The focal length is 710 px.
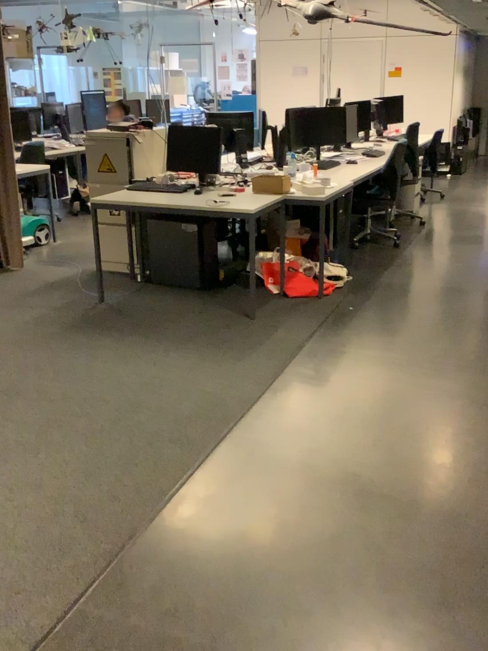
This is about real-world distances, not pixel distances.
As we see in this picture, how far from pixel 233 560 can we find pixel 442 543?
70 cm

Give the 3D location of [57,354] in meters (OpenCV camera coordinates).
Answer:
(-1.05, 0.16, 4.05)

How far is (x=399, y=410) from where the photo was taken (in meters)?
3.33

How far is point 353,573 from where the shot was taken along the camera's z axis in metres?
2.26

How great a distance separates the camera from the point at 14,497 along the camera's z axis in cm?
270

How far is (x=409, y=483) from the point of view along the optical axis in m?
2.73

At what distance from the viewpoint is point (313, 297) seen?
16.2ft

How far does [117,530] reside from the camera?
2.50 meters

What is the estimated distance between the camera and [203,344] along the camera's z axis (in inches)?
164

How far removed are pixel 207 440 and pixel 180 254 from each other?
7.11 feet

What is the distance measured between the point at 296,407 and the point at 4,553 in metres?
1.49

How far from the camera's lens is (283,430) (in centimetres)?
318

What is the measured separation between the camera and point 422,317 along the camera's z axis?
457 centimetres

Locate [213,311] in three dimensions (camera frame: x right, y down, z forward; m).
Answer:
(-0.20, -0.10, 4.70)

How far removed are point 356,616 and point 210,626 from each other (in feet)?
1.38

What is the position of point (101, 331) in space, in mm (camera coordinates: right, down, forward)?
(-880, 33, 4394)

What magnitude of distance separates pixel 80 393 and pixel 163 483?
960 millimetres
